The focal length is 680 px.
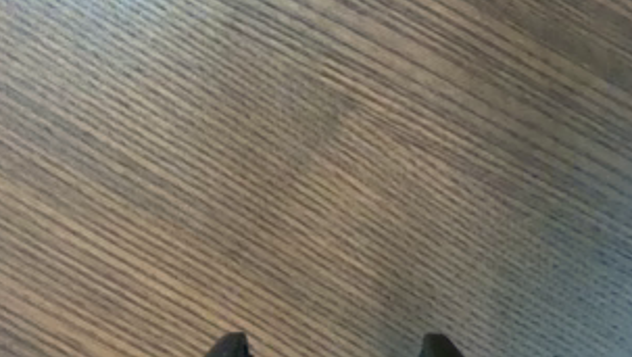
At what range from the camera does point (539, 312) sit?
0.568 ft

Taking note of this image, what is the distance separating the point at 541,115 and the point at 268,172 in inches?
2.63

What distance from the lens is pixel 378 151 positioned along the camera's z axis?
0.535ft

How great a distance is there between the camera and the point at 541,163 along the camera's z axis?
0.530ft

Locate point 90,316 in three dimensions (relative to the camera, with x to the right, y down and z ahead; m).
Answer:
(-0.058, 0.036, 0.181)

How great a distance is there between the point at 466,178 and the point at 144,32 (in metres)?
0.084

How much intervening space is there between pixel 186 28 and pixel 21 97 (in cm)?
4.4

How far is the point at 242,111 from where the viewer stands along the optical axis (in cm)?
16.2

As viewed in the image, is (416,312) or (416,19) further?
(416,312)

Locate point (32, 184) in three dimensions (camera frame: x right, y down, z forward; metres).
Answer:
(-0.070, 0.001, 0.171)

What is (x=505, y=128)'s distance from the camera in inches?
6.28

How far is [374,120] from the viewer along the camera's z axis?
161 mm

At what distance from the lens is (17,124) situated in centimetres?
16.7

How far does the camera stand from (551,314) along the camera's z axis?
173 mm

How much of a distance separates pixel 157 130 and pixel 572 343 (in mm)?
118

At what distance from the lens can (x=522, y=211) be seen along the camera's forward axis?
0.166 meters

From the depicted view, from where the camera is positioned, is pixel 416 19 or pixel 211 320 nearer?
pixel 416 19

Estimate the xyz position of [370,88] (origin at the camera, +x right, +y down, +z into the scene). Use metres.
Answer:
(0.013, -0.021, 0.159)

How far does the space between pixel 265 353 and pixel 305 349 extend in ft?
0.034

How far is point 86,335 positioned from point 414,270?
8.7cm
